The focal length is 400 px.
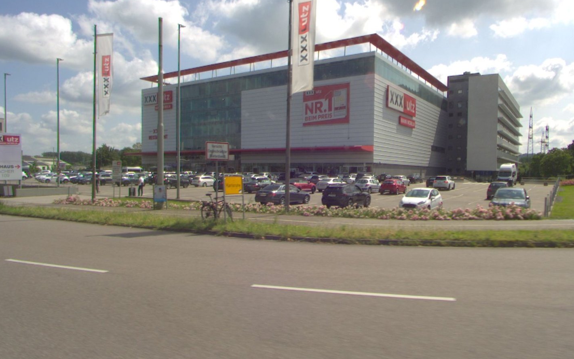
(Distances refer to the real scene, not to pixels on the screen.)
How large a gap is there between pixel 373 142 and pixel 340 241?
70.0 meters

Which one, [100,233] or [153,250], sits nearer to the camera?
[153,250]

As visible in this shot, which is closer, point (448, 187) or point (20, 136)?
point (20, 136)

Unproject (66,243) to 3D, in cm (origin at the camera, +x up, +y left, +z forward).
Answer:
(-157, 557, 1048)

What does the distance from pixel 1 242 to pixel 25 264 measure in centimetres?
407

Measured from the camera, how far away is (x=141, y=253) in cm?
901

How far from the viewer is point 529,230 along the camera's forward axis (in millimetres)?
9741

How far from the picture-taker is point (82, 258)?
27.2ft

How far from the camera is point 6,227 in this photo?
47.8 ft

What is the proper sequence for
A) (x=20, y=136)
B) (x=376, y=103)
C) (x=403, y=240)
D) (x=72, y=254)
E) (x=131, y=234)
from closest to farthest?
(x=72, y=254) → (x=403, y=240) → (x=131, y=234) → (x=20, y=136) → (x=376, y=103)

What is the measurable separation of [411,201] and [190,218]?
12.3 meters

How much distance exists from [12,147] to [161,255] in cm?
3787

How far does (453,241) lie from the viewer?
9425 millimetres

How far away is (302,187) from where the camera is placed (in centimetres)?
3854

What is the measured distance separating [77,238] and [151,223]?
11.2 ft

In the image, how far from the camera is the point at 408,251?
8693 millimetres

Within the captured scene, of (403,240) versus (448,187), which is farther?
(448,187)

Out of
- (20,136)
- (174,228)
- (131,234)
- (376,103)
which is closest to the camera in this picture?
(131,234)

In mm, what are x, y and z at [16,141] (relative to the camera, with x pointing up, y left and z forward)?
(3486, 25475, 39396)

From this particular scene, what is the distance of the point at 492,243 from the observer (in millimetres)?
9124

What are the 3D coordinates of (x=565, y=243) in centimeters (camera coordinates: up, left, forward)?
(-140, -639, 868)

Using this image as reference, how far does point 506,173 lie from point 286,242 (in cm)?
6009

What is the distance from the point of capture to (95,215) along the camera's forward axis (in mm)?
17448
